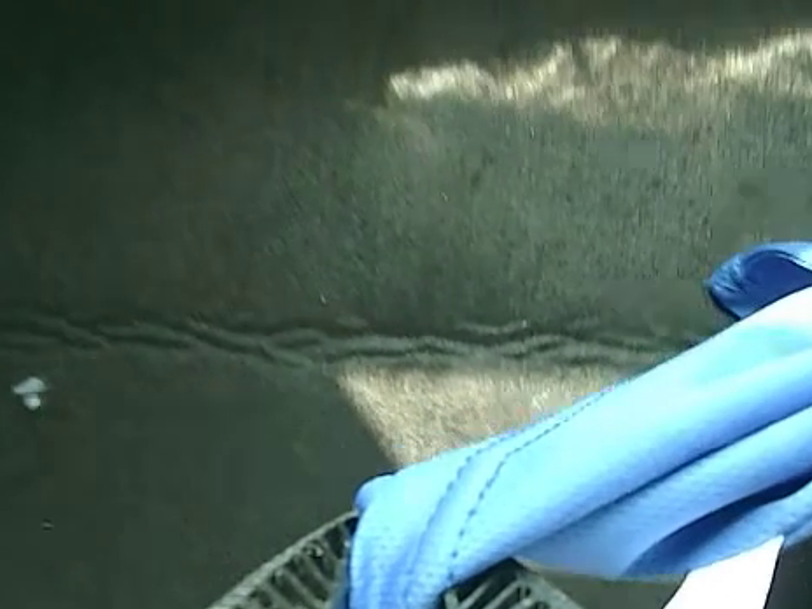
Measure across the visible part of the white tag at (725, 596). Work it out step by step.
Actual size ≈ 2.7 cm
Edge pixels: (681, 583), (763, 608)
Size in the image = √((763 − 681)² + (608 − 583)²) = 86 px
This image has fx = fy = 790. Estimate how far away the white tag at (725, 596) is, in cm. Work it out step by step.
Depth = focal length × actual size / size in the image = 790 × 2.7 / 86 = 24.8 cm
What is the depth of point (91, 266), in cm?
30.1
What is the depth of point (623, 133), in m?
0.273
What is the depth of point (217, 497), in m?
0.287
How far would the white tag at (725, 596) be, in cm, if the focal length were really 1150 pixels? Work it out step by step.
Depth = focal length × actual size / size in the image = 1150 × 2.7 / 86 = 36.1 cm
